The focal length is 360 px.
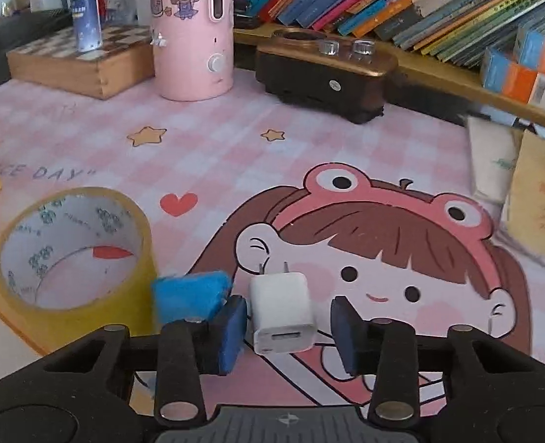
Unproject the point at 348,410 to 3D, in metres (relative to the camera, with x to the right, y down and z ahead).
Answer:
(0.013, 0.033, 0.057)

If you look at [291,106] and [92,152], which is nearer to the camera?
[92,152]

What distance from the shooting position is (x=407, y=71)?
0.355 m

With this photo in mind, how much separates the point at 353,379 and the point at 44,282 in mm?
175

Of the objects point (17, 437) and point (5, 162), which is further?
point (5, 162)

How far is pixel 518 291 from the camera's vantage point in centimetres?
18.4

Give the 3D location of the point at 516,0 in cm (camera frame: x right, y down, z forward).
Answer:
(27.8, -25.5, 29.4)

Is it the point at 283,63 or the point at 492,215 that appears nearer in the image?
the point at 492,215

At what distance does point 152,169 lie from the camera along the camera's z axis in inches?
10.39

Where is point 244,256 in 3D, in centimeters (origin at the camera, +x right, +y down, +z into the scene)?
(-1.6, 2.0, 20.4)

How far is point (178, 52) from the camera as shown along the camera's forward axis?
12.40 inches

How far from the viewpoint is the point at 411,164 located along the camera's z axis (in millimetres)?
278

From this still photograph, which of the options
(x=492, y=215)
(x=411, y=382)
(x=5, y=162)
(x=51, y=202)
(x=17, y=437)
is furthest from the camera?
(x=5, y=162)

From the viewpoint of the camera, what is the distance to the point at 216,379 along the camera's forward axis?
15.1 cm

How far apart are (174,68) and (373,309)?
0.285 m

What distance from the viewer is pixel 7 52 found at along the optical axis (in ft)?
1.425

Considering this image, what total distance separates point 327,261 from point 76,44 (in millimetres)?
386

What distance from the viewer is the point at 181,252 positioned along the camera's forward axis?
0.206 meters

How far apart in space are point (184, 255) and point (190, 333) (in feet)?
0.390

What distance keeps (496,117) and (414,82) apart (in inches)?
4.01

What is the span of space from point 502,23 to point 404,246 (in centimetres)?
32.4

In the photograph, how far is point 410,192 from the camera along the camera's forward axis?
0.825ft

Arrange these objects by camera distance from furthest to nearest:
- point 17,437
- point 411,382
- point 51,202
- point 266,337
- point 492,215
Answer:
point 492,215 → point 51,202 → point 266,337 → point 411,382 → point 17,437
